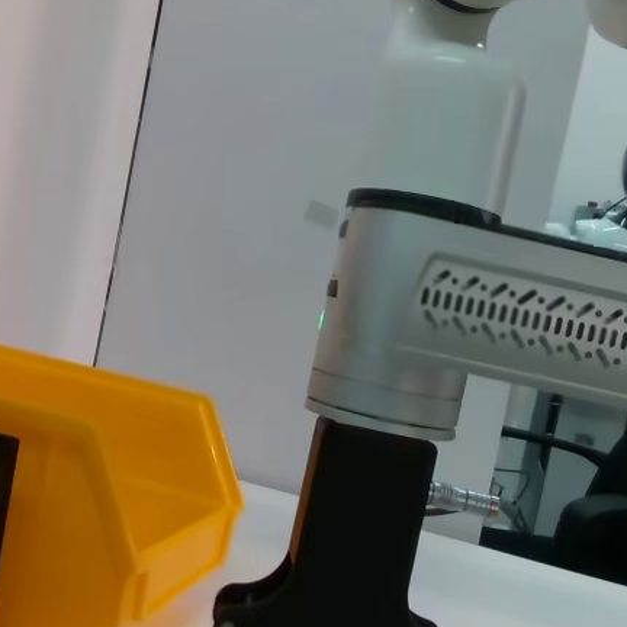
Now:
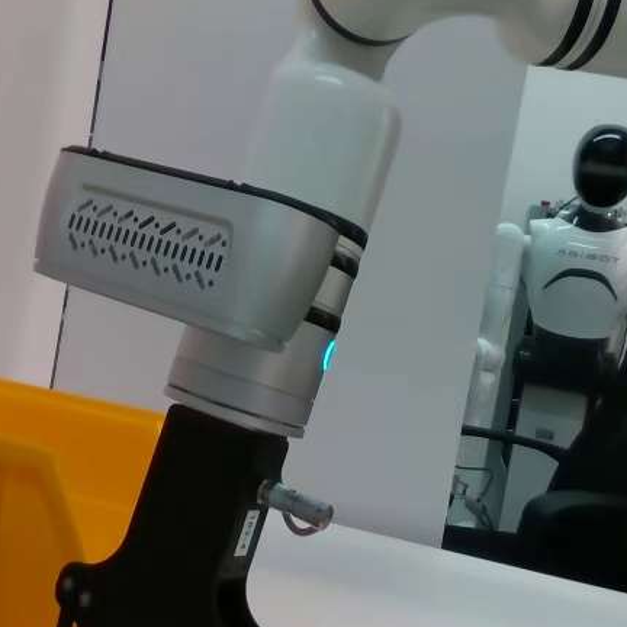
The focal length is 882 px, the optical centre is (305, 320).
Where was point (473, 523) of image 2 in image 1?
[508, 526]
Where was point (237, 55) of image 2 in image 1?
[287, 42]
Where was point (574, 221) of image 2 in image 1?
[621, 222]
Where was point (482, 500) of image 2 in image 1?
[518, 502]
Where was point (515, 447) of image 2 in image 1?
[554, 451]
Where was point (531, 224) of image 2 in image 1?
[578, 224]
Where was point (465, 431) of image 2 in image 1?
[504, 432]
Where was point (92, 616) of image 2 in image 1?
moved
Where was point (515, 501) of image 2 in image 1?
[552, 505]
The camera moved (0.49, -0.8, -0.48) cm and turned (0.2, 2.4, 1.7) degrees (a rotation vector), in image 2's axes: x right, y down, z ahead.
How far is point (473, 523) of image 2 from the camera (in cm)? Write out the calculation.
In image 1: (508, 526)
Lens distortion: small
Without the rotation = (508, 526) rotated by (-0.2, -2.4, -1.7) degrees = (476, 522)
Disparity in x = 476 − 473 = 3 px, too small to triangulate
Depth ≈ 230.9 cm
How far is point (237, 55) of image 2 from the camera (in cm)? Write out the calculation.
In image 1: (287, 42)
Lens distortion: small
Without the rotation = (287, 42) rotated by (-0.2, -2.4, -1.7) degrees = (242, 46)
Disparity in y = 46 − 55 = -9 px, too small to triangulate
Depth ≈ 82.6 cm
